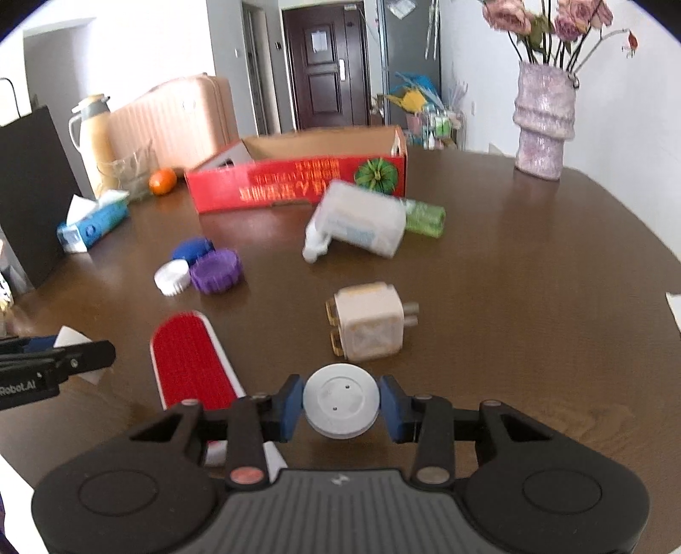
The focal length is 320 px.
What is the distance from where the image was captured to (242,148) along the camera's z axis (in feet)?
1.89

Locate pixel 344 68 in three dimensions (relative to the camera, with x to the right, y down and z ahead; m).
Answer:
(0.042, -3.481, 3.654)

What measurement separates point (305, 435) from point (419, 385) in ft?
0.27

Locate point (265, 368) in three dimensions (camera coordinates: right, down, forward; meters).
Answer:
(-0.056, 0.045, 0.229)

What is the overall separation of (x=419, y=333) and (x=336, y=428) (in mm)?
134

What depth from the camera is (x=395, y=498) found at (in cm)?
5.0

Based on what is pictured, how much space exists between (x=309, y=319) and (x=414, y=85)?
8.711 feet

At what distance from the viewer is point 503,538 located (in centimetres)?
3.6

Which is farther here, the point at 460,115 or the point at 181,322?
the point at 460,115

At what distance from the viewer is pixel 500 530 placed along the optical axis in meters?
0.04

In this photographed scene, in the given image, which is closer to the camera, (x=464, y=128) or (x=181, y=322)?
(x=181, y=322)

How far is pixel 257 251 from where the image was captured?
13.85 inches

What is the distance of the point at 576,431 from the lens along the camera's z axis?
0.16 metres

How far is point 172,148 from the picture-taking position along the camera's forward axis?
57.5 cm

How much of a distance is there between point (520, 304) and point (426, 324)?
0.315ft

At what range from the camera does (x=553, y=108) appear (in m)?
0.40

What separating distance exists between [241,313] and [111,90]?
371.6 centimetres

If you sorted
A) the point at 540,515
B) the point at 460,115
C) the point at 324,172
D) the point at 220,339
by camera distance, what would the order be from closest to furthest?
1. the point at 540,515
2. the point at 220,339
3. the point at 324,172
4. the point at 460,115

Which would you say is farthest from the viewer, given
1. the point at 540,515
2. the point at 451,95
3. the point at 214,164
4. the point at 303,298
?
the point at 451,95

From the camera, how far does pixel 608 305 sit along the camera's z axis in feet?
0.79

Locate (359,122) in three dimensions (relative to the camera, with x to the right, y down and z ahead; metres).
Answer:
(0.263, -2.812, 4.221)

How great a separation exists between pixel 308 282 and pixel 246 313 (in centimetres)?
6.7

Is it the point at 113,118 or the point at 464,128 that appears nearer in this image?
the point at 113,118
